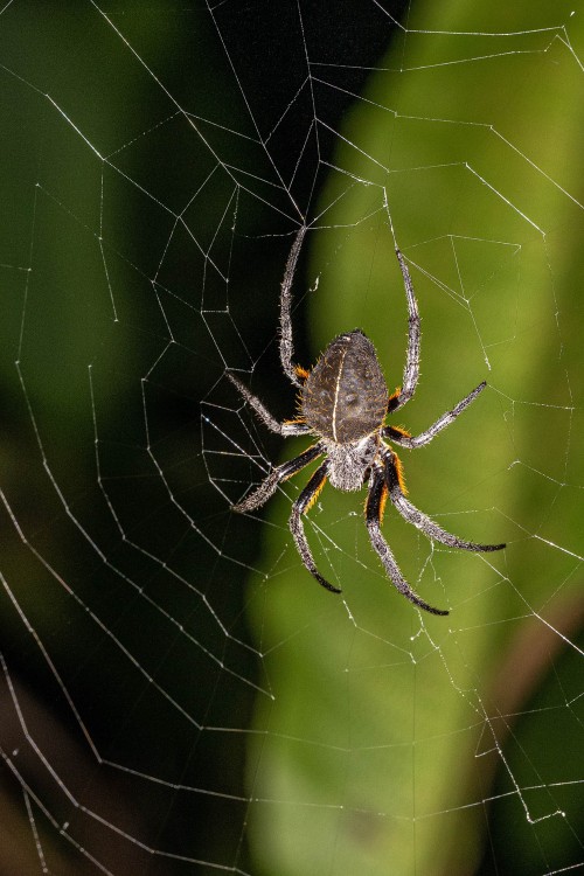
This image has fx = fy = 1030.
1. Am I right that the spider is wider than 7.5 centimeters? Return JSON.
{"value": false}
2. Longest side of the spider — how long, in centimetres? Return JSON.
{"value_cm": 4.7}
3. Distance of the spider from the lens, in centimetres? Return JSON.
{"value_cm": 12.6}
